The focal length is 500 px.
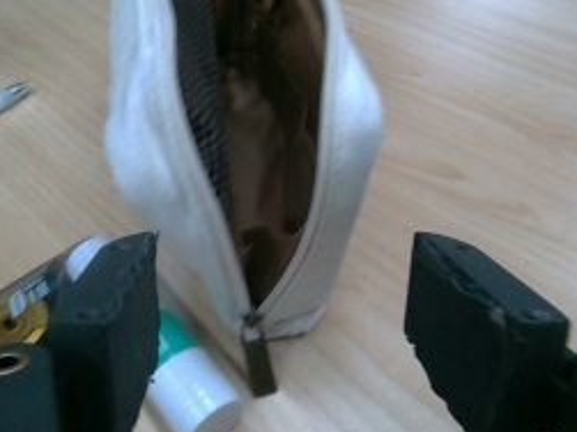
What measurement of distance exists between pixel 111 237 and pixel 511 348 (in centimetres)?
20.6

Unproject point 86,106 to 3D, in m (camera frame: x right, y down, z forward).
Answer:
(-0.130, -0.070, 0.314)

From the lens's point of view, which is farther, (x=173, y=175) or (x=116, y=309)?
(x=173, y=175)

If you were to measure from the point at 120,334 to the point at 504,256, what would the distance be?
19.9cm

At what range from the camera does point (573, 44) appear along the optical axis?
0.340 metres

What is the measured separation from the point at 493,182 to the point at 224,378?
16.8 centimetres

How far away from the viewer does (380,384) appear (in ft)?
0.625

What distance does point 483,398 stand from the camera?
0.256 ft

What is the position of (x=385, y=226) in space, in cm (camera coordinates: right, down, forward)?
(4.5, 0.5, 24.2)

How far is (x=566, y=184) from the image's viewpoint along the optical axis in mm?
258

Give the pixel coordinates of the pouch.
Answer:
(247, 136)

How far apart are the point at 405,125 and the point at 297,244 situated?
0.526 ft

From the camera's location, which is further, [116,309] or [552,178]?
[552,178]

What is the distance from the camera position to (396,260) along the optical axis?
229 millimetres

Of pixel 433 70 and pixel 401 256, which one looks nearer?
pixel 401 256

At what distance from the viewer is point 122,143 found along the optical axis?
0.143 metres

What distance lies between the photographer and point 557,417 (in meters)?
0.074

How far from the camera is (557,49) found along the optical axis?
337 mm
